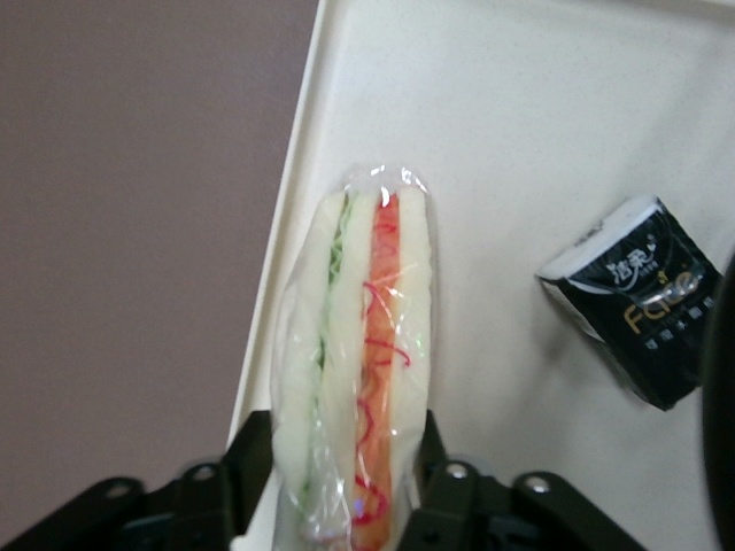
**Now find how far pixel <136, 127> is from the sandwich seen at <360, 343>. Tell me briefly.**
As the crow flies, the sandwich seen at <360, 343> to pixel <136, 127> is 15.6 centimeters.

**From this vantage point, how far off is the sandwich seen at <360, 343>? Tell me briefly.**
From the lens, the sandwich seen at <360, 343> is about 14.1 centimeters away.

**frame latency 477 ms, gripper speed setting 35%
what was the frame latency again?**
477 ms

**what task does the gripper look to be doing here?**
It looks like it's grasping a plastic-wrapped sandwich.

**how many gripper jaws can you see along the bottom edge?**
There are two gripper jaws visible.

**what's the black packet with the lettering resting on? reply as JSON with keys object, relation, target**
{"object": "black packet", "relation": "on", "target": "white tray"}

